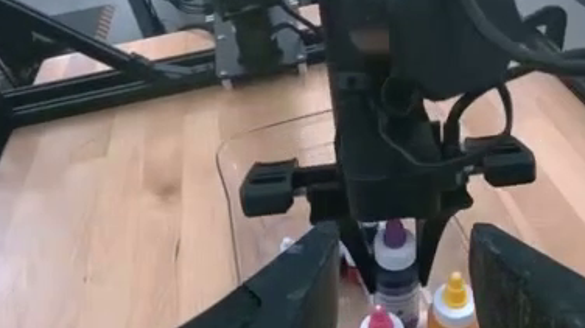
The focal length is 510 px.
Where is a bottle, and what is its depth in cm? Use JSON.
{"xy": [397, 275], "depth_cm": 34.1}
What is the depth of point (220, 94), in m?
0.697
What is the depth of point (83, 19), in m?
2.679
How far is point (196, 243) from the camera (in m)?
0.502
